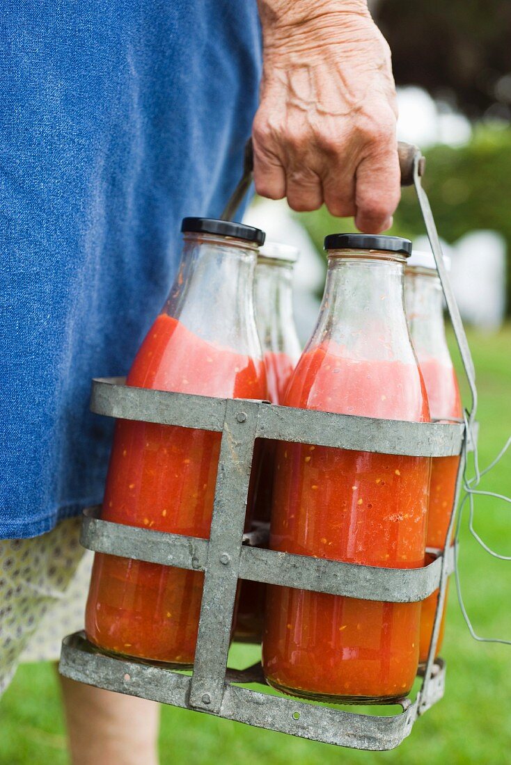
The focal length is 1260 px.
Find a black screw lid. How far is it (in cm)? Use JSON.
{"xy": [368, 243], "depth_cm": 69.0}
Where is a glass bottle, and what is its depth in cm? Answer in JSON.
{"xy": [351, 487], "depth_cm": 66.8}
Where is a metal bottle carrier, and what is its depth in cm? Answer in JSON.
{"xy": [266, 561], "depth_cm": 67.0}
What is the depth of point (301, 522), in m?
0.679
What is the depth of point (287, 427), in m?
0.665
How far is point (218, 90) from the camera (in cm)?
83.3
